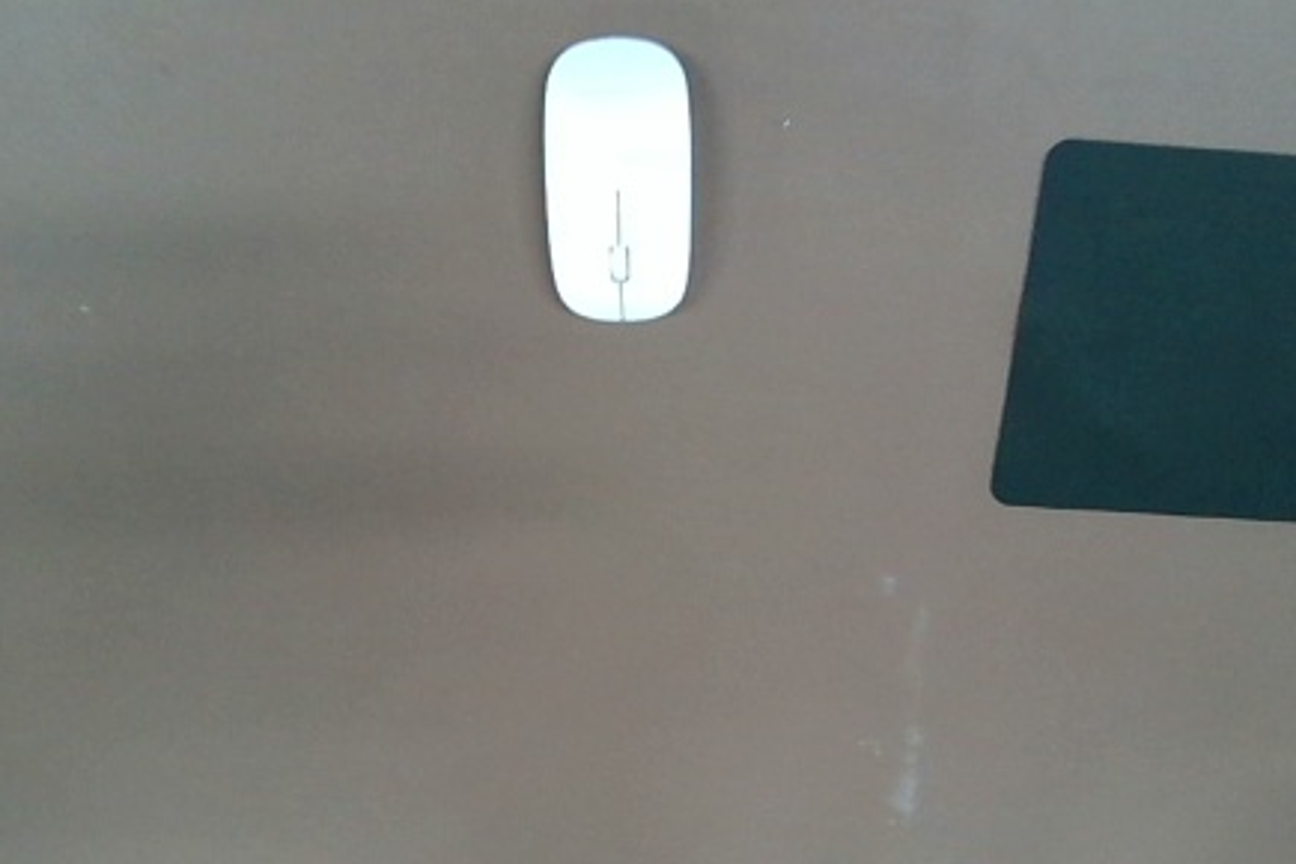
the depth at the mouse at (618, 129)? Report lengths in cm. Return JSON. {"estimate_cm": 45.6}
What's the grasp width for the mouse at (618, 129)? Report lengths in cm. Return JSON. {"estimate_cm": 5.7}
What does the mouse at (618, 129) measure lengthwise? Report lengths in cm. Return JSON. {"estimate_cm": 11.2}
